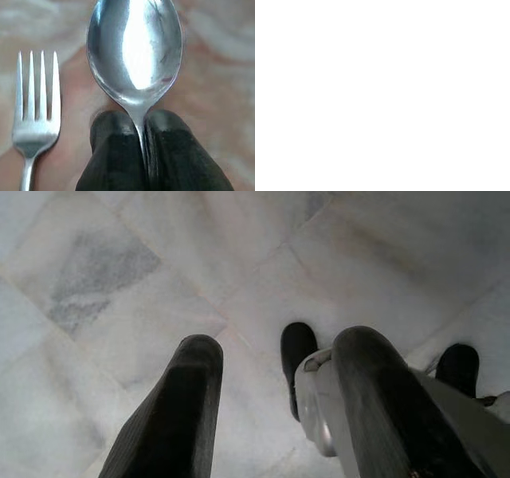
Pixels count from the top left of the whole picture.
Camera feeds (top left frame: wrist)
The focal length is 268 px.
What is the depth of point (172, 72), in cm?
12.3
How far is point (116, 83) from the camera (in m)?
0.119
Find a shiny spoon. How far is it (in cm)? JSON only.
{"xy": [135, 31], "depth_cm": 11.7}
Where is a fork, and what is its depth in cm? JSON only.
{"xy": [32, 139], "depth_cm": 12.1}
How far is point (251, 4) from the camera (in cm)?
19.3
